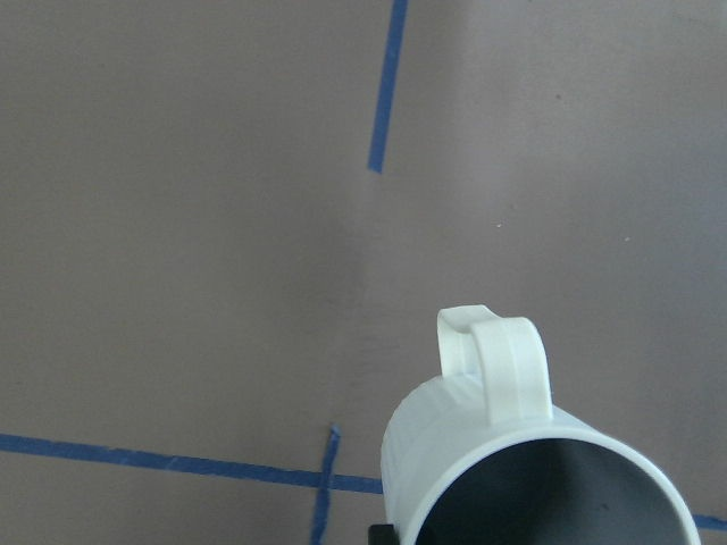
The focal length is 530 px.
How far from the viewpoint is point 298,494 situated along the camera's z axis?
33.9cm

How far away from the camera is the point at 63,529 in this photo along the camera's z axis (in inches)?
12.49

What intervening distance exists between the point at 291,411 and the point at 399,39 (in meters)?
0.255

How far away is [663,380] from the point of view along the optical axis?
38.0 cm

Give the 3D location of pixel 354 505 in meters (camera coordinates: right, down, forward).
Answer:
(-0.006, 0.150, 0.345)

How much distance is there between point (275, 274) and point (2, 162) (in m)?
0.174

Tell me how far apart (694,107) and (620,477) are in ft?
1.052

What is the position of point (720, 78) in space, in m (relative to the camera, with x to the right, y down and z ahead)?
(0.265, -0.146, 0.390)

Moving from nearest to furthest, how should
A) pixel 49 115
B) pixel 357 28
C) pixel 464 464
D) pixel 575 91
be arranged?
pixel 464 464 < pixel 49 115 < pixel 357 28 < pixel 575 91

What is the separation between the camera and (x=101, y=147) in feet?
1.060

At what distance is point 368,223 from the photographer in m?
0.348

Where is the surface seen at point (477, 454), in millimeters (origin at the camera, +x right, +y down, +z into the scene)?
(32, 51, 149)

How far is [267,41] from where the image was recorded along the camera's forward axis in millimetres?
339

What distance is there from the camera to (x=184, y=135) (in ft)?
1.085

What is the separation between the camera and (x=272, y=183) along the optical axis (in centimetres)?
33.9

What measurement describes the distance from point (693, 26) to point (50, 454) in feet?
1.723

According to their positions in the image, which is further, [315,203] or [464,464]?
[315,203]

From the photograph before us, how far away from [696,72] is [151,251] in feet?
1.326

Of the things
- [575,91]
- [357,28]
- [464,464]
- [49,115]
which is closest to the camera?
[464,464]

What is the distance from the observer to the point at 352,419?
346mm

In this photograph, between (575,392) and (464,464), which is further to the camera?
(575,392)

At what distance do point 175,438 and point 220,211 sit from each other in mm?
144

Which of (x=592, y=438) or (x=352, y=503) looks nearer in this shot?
(x=592, y=438)
